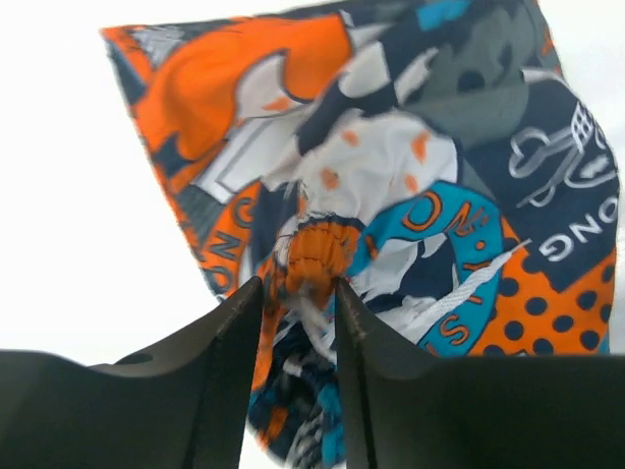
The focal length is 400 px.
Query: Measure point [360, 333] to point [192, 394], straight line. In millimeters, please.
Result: approx. 40 mm
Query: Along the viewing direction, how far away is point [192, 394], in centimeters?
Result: approx. 6.5 cm
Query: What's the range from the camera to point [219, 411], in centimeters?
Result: approx. 8.3 cm
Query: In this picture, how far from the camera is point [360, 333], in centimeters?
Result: approx. 9.1 cm
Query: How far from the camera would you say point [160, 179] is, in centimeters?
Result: approx. 26.2 cm
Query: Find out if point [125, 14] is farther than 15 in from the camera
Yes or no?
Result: no
